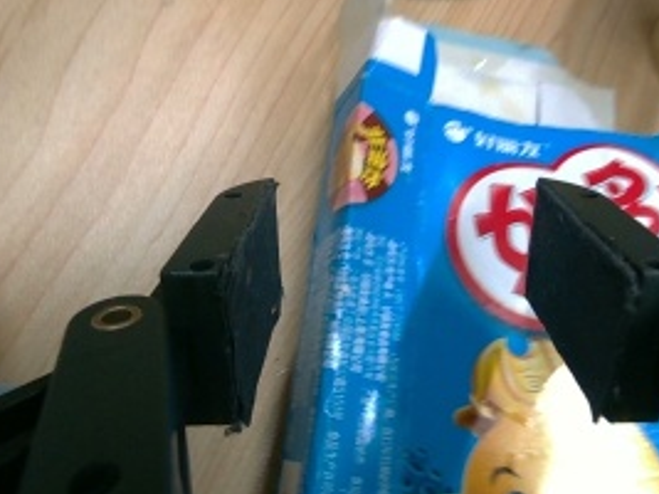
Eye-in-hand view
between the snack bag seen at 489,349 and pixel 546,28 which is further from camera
Pixel 546,28, it's more distant.
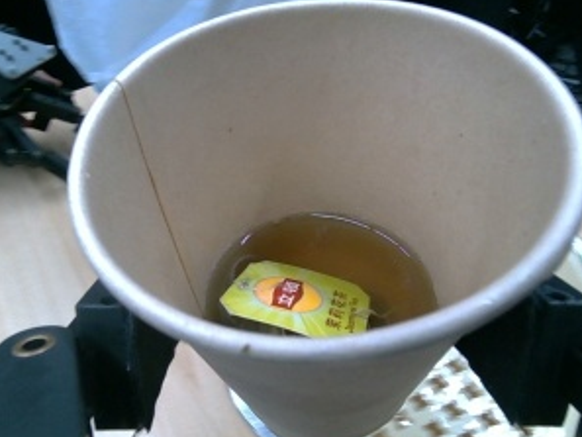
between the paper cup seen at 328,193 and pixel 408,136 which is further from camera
The paper cup seen at 328,193, it's more distant.
